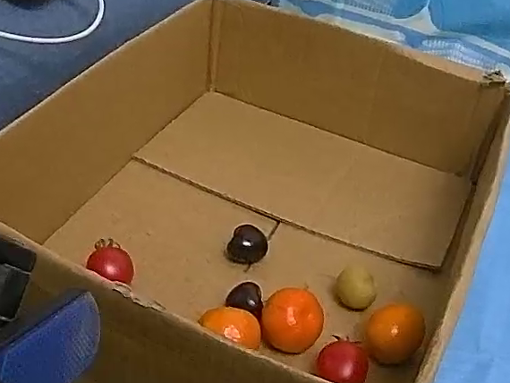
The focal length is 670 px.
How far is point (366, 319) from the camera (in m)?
0.433
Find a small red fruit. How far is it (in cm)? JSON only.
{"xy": [116, 259], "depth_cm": 41.0}
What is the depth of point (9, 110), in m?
0.440
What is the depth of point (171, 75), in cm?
56.4
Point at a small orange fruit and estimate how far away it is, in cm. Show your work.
Location: (395, 328)
Endpoints: (394, 302), (394, 364)
Apparent span = 364 - 302 = 62 px
Actual span ~ 3.8 cm
Depth = focal length * actual span / apparent span = 670 * 3.8 / 62 = 41.1 cm
